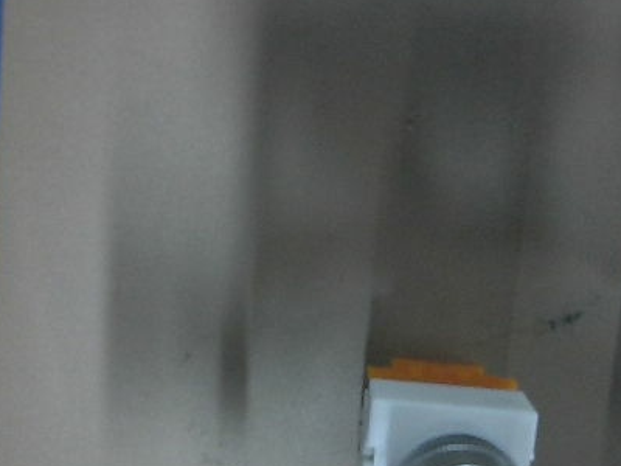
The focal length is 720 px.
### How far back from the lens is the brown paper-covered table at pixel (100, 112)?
18.7 centimetres

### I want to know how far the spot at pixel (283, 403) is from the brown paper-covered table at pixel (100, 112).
8.8 centimetres

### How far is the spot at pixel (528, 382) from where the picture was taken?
18.5 centimetres

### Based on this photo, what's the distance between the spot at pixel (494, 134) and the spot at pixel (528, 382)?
6.6 centimetres

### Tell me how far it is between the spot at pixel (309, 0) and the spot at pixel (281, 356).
9.1 centimetres

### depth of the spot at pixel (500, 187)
18.0 centimetres

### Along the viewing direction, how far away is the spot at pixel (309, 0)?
17.9 centimetres

